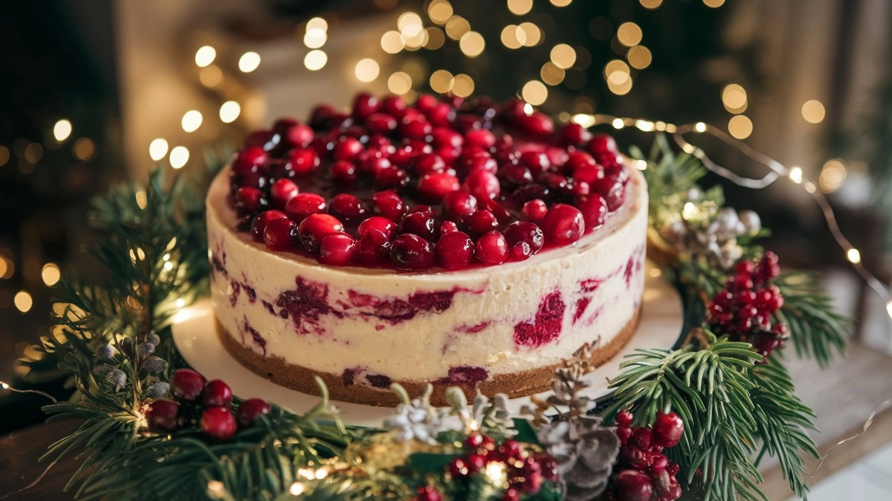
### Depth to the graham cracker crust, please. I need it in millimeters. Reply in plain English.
The graham cracker crust sits about 695 millimeters away.

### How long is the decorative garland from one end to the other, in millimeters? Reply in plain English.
My estimate is 408 millimeters.

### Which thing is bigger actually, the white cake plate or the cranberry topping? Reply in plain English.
I'd go with the white cake plate.

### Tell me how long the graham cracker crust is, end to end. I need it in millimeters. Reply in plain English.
It measures roughly 209 millimeters.

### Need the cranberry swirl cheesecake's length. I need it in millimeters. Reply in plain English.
229 millimeters end to end.

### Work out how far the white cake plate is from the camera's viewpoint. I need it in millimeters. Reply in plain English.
Its depth is about 701 millimeters.

